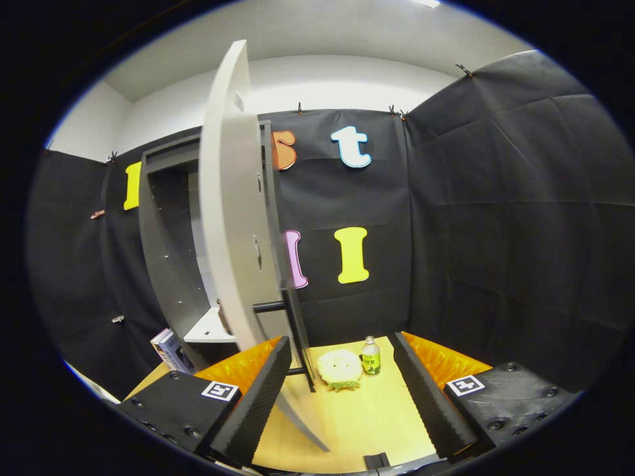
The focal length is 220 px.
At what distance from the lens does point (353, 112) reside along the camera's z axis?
0.964 m

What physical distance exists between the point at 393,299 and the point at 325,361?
1.707 ft

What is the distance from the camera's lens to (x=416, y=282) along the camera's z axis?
3.241ft

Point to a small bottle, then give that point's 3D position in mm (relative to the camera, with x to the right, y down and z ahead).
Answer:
(371, 356), at (181, 482, 647)

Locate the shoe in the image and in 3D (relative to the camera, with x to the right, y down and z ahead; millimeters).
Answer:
(340,369), at (70, 558, 664)

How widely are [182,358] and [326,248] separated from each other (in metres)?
0.891

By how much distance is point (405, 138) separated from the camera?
0.960 metres

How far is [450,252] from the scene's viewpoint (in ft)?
2.626

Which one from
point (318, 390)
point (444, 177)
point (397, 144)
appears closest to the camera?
point (318, 390)

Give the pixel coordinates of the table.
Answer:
(370, 417)

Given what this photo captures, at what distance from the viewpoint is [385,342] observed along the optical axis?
2.856 ft

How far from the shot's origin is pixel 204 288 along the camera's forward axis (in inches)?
30.16

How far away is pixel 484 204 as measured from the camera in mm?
607

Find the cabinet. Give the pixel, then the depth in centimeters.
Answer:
(169, 251), 58.0 centimeters

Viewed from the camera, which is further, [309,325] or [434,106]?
[309,325]

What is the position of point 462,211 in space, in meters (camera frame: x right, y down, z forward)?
(0.567, -0.130, 0.717)

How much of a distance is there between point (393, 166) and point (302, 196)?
0.481 meters

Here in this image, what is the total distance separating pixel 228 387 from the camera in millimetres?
67

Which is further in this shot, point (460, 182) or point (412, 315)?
point (412, 315)

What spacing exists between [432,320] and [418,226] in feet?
1.830

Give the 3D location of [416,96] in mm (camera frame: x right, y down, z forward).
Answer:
(585, -1053, 981)
